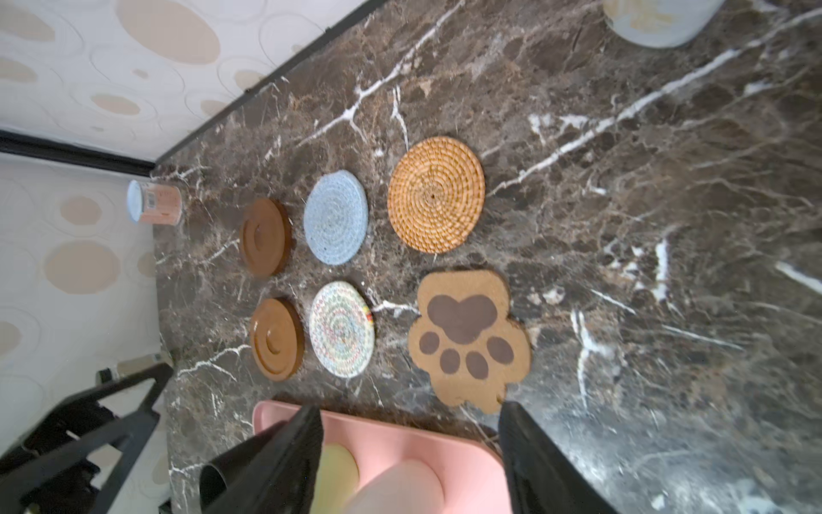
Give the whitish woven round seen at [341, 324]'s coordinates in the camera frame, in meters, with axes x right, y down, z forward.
-0.083, 0.078, 0.349
